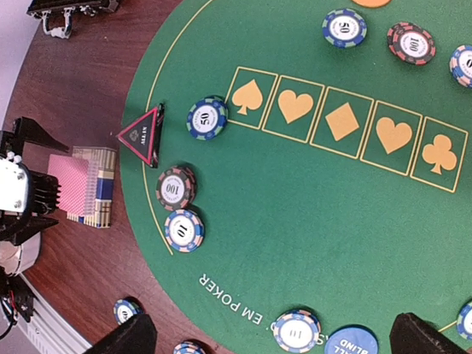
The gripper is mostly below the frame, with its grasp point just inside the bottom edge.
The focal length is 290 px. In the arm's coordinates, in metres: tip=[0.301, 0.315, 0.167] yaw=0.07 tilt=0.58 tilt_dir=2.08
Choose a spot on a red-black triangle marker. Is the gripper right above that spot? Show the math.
Red-black triangle marker: at (140, 136)
Going straight down, the gripper lands at: (321, 263)
Gap right in the image ≈ -0.179 m
Gap up in the image ≈ 0.124 m
Image right, in the arm's axes = (cos(yaw), sin(yaw)) = (cos(0.07), sin(0.07)) = (0.998, 0.070)
Image up, in the arm's axes = (-sin(yaw), cos(yaw)) = (-0.070, 0.998)
Move = gap right * image right + gap up * image up = -0.179 * (0.998, 0.070) + 0.124 * (-0.070, 0.998) = (-0.187, 0.111) m
Target = tip + move = (0.301, 0.315) + (-0.187, 0.111) = (0.114, 0.426) m
Length of the move = sqrt((-0.187)^2 + 0.111^2) = 0.217 m
Lined up (within 0.02 m)? 0.217 >= 0.02, so no
